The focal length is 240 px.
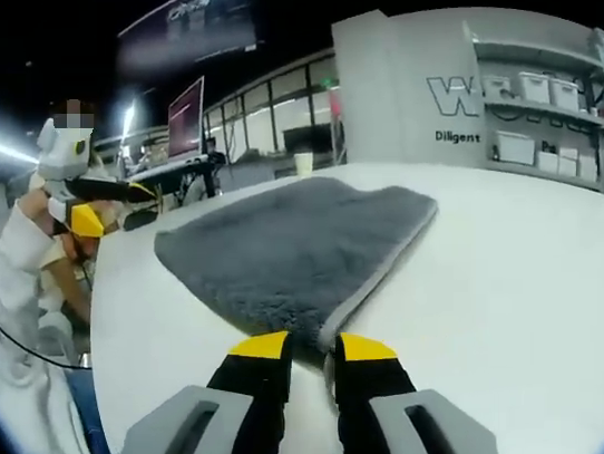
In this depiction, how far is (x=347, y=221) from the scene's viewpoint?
11.97 inches

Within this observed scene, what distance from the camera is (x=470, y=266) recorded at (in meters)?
0.187

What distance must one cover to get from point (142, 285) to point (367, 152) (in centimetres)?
281.6

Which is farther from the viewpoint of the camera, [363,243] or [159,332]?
[363,243]

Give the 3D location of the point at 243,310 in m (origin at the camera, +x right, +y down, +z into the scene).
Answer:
(-0.042, 0.060, 0.160)

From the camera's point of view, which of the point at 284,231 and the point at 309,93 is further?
the point at 309,93

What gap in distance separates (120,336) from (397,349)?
216mm

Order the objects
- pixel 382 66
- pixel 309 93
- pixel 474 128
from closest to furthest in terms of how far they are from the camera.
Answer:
1. pixel 474 128
2. pixel 382 66
3. pixel 309 93

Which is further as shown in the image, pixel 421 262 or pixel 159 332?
pixel 421 262

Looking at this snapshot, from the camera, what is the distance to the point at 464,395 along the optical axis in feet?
0.251

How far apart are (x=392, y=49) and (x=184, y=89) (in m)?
2.577

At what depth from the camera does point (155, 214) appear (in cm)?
52.1

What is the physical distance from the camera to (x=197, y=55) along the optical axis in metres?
0.526

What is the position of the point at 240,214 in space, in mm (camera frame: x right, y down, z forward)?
(-96, -19, 358)

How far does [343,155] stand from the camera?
9.278 ft

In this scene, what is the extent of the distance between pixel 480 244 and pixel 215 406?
0.964 feet

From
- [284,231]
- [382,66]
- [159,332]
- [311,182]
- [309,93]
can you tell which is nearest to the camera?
[159,332]

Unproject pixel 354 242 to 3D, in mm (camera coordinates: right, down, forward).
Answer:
(55, 16, 241)

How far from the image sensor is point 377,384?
0.205 ft

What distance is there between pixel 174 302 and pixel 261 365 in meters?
0.160

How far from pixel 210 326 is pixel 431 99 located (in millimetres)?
2828

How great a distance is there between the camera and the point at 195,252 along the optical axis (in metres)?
0.267

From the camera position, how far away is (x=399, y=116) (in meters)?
2.322
